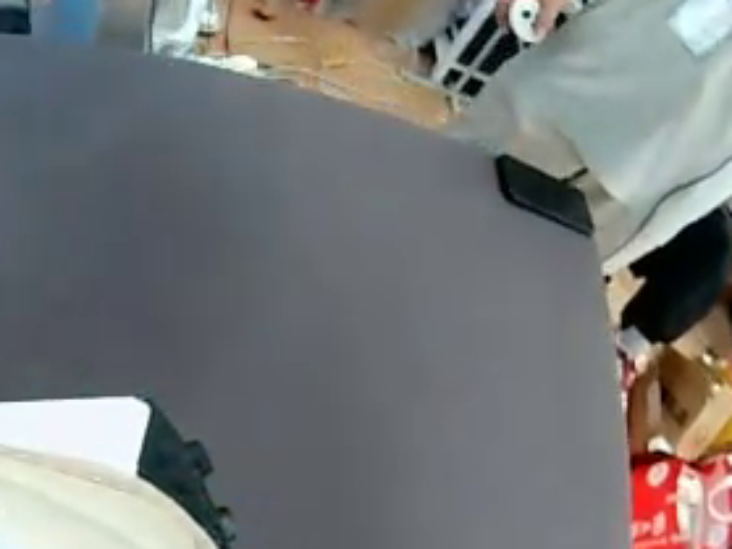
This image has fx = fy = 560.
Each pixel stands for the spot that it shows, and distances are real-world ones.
distance from the point at 66,109 to the point at 552,179 is roughly 0.599 m
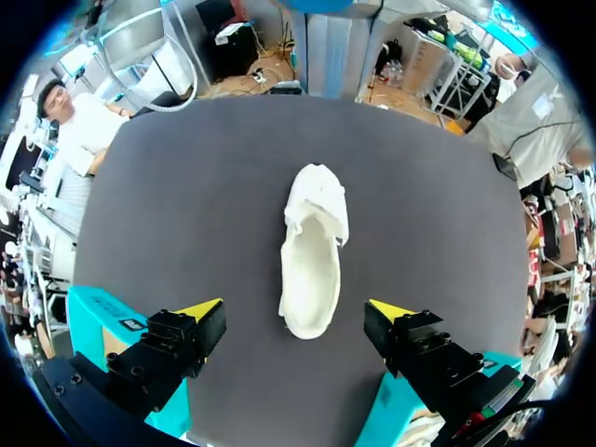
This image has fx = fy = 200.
distance from the point at 262,190 to the point at 453,172 is roughly 0.487 m
